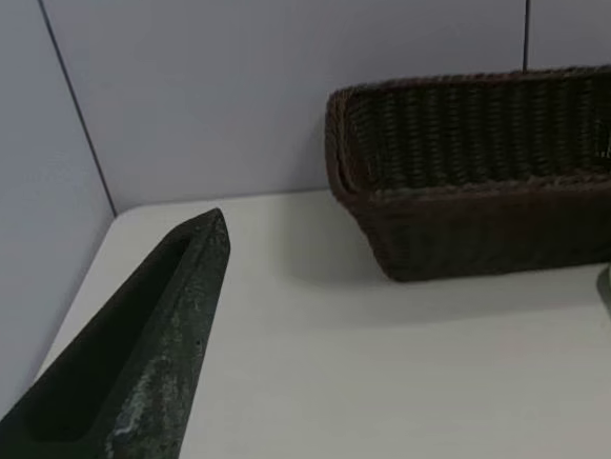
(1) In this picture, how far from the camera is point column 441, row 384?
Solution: 44.6 cm
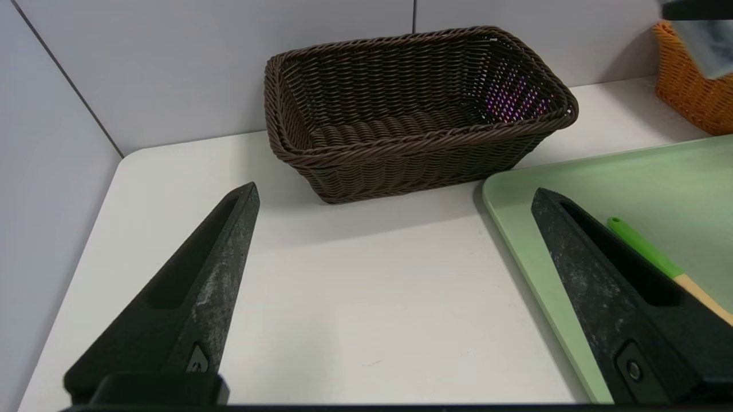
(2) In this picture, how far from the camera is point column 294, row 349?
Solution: 30.5 cm
